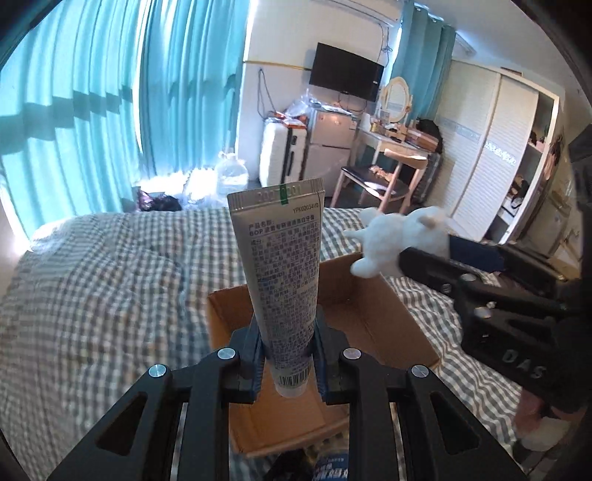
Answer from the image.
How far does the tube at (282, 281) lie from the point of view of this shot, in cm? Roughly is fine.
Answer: The depth is 7 cm.
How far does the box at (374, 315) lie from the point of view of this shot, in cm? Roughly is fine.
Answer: The depth is 30 cm.
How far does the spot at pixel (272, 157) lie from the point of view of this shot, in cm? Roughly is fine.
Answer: The depth is 166 cm.
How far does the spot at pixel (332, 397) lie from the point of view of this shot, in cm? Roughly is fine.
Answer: The depth is 7 cm.
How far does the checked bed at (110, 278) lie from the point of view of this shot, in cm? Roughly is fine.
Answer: The depth is 31 cm.
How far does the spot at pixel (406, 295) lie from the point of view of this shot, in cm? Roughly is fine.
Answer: The depth is 40 cm.
